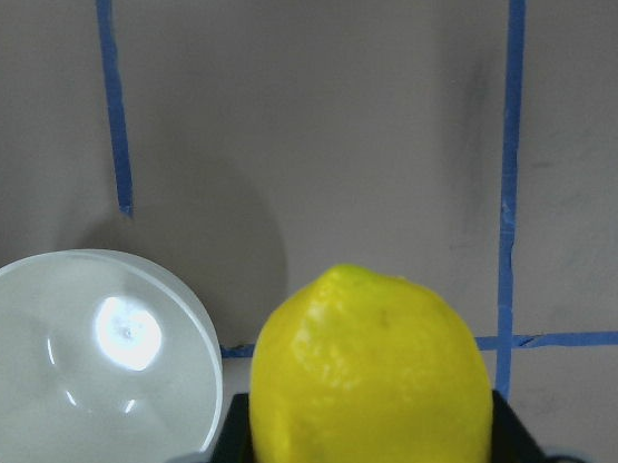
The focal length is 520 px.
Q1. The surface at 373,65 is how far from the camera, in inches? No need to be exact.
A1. roughly 12 in

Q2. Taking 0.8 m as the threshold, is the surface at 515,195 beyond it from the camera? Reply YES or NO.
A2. NO

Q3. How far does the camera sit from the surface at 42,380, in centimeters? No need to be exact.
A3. roughly 35 cm

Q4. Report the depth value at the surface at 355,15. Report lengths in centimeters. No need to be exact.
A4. roughly 30 cm

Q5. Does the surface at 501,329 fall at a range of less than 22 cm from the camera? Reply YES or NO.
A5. NO

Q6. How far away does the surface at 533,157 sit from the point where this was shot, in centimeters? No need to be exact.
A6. roughly 32 cm

